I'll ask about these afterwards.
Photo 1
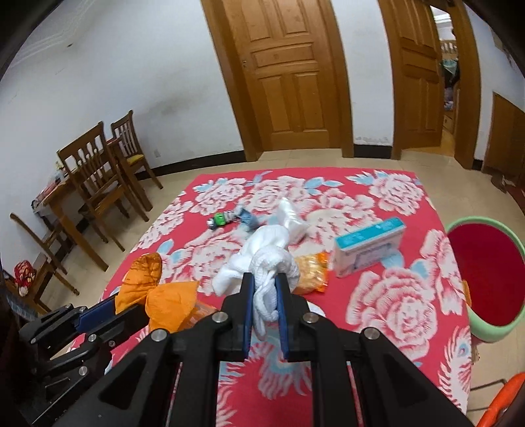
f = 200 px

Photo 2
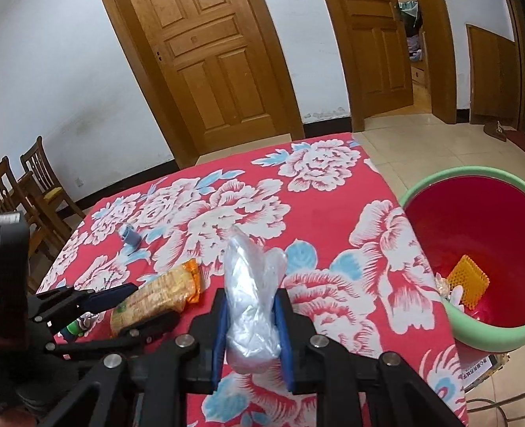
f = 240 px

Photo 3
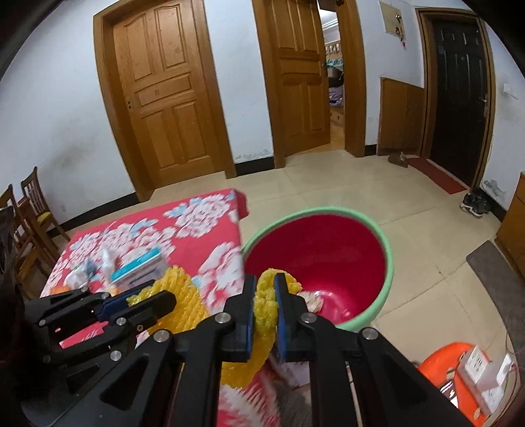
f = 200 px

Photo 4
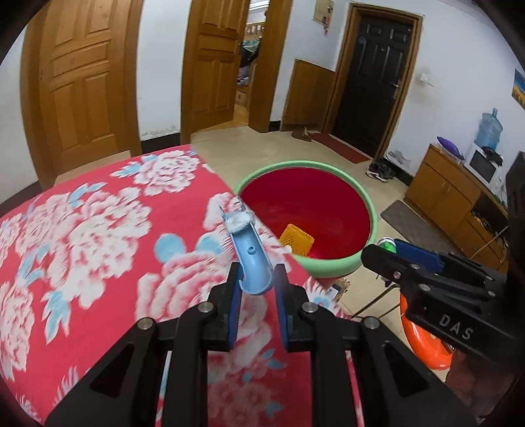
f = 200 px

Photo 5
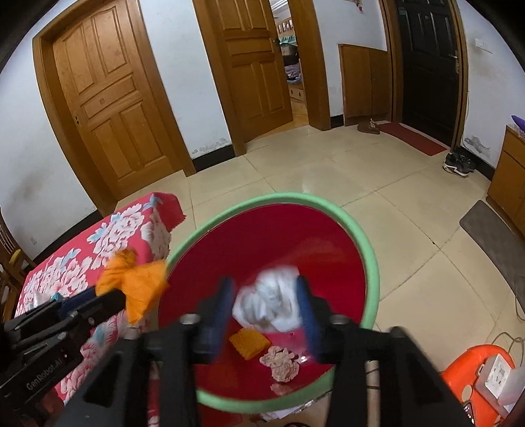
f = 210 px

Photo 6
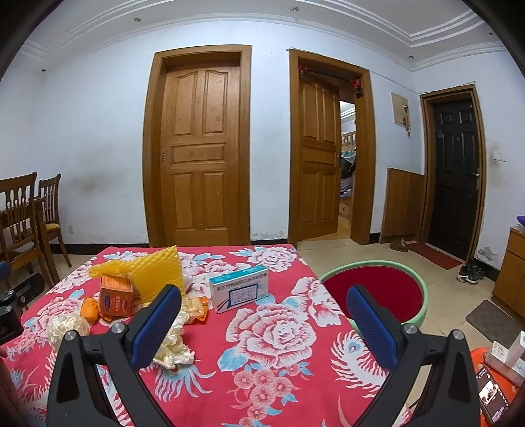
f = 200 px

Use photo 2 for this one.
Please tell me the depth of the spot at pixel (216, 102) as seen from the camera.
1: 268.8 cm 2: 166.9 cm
2
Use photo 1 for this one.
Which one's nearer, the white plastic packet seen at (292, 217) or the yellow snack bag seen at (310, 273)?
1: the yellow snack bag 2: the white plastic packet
1
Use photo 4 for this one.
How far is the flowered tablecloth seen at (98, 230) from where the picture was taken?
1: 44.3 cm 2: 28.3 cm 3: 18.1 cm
3
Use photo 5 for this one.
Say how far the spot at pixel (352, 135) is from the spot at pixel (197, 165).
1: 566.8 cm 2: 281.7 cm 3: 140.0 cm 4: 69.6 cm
3
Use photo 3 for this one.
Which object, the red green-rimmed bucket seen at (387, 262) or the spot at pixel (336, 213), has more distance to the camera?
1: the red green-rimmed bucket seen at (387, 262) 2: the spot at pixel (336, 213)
2
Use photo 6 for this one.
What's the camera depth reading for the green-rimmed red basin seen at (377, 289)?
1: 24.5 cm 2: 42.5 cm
2
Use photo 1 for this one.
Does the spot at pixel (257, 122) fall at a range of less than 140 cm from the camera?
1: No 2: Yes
1
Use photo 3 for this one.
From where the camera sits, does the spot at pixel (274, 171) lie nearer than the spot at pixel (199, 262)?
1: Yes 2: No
2
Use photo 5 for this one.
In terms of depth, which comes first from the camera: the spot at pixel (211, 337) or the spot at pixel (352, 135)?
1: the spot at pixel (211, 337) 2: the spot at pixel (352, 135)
1
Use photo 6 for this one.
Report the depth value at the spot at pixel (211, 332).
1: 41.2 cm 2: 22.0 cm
2
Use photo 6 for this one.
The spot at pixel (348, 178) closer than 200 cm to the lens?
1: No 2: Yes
1
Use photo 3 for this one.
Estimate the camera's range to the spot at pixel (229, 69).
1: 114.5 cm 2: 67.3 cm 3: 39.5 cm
1
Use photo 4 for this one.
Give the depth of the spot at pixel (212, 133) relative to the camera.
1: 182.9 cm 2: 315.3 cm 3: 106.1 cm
1
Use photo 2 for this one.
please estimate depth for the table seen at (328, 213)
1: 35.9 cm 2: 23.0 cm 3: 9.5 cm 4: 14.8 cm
2
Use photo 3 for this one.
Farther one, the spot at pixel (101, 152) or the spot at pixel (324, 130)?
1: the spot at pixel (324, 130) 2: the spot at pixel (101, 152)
1
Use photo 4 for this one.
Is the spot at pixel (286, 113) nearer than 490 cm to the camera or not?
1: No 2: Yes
2
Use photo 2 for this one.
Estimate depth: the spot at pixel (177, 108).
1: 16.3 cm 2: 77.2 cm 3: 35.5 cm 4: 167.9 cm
4
